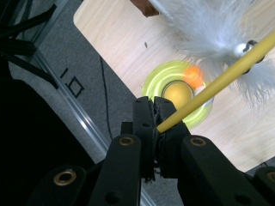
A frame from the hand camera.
How far is the point at 113,101 from where the picture was taken in metres? Round it. 1.2
How far is the point at 95,72 from where the picture was taken in metres? Round it. 1.3
How far is the point at 71,48 from where the picture was taken in metres? Round it. 1.3
